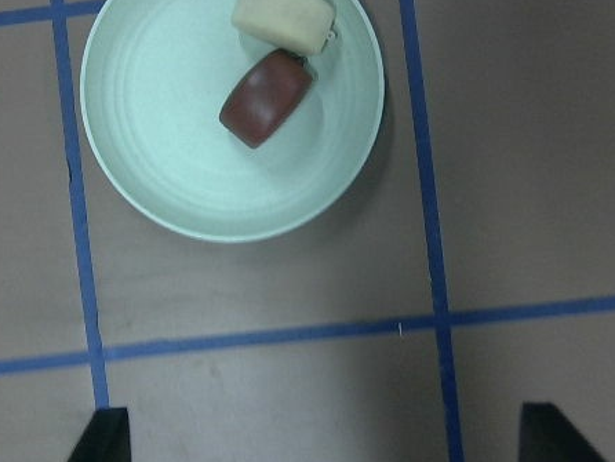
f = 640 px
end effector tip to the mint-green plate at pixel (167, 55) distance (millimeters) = 331
